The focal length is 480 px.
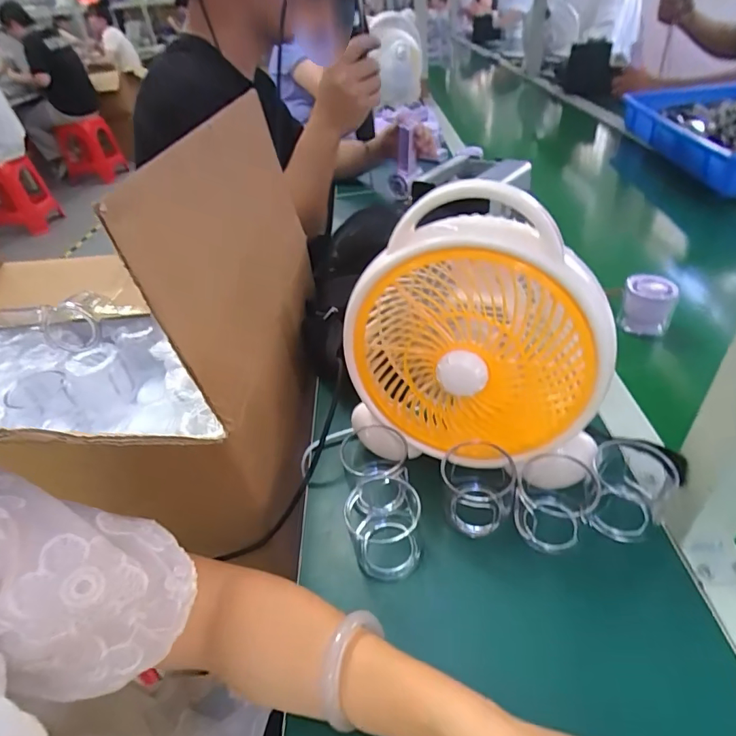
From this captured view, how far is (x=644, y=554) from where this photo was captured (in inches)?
15.61

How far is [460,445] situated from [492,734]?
0.21m

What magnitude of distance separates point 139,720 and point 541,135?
95.69 inches

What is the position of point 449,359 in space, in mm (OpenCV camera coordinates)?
(62, -6, 359)

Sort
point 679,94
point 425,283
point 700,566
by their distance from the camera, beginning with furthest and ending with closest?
point 679,94 → point 425,283 → point 700,566

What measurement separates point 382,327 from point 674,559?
319mm

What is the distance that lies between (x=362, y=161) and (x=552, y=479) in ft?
3.17

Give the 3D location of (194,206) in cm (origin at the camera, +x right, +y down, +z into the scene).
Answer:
(-23.5, -21.9, 64.7)

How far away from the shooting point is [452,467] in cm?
43.9

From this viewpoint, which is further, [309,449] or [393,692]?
[309,449]

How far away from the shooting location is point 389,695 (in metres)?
0.27

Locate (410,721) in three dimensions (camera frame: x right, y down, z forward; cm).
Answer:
(2.3, 19.3, 26.0)

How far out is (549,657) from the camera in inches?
15.68

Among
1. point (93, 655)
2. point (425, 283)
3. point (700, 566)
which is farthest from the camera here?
point (425, 283)

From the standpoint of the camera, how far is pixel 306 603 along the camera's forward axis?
1.063ft

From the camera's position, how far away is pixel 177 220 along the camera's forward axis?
0.67 meters

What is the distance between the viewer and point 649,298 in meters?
0.56

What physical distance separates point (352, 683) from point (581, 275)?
0.971 ft

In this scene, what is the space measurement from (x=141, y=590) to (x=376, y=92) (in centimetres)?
76.0

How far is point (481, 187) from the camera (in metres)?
0.31

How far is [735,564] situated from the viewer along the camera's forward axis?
353 mm

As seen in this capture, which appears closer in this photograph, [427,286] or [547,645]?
[547,645]

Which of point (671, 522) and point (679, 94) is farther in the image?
point (679, 94)
